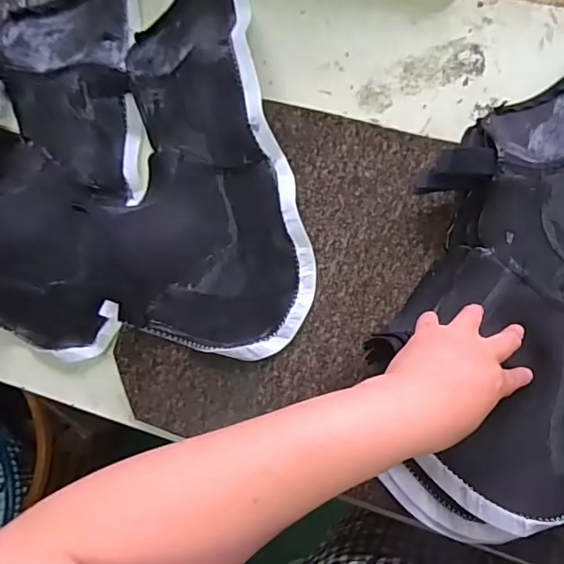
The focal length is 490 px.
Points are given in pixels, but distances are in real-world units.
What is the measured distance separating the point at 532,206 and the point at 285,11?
339 mm

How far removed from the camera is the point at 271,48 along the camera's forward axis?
0.567m

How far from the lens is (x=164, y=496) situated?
0.259 metres

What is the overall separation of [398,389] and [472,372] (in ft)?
0.183

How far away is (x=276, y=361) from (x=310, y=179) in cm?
17.9

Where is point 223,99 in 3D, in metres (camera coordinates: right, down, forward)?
(-0.049, -0.172, 0.538)

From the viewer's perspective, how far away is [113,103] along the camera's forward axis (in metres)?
0.610

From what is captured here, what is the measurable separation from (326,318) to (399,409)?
185 mm

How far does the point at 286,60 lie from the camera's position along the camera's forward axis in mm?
559

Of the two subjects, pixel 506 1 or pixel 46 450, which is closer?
pixel 506 1

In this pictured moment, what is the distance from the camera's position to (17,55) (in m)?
0.623

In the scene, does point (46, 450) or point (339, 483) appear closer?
point (339, 483)

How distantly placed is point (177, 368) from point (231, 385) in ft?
0.199

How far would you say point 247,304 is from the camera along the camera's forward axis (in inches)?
19.54

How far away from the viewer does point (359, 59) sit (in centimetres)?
53.1

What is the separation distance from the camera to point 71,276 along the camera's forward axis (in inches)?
23.25

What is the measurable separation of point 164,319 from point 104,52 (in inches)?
12.36

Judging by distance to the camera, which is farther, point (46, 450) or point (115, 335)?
point (46, 450)

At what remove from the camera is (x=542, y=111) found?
1.393ft

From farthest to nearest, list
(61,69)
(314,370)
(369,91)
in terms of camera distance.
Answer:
1. (61,69)
2. (369,91)
3. (314,370)

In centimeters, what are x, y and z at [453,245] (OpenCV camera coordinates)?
(15.3, -3.1, 42.6)

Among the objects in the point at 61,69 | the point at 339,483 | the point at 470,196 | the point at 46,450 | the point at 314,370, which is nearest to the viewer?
the point at 339,483

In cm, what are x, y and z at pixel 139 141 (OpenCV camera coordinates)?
(-14.2, -14.2, 60.0)
